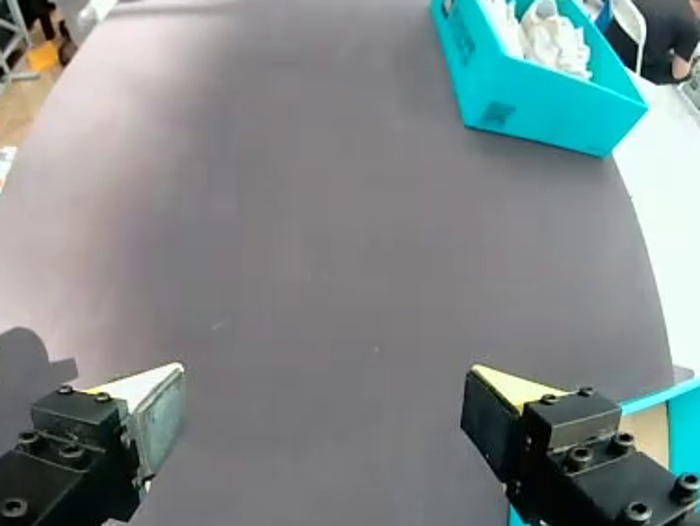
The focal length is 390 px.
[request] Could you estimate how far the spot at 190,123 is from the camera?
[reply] 17.8 inches
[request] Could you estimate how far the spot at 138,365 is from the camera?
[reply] 13.0 inches
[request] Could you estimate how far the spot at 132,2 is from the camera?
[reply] 21.6 inches
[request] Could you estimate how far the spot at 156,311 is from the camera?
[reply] 14.0 inches
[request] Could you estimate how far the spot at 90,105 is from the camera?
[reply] 17.2 inches
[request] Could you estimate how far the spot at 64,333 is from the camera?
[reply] 12.6 inches
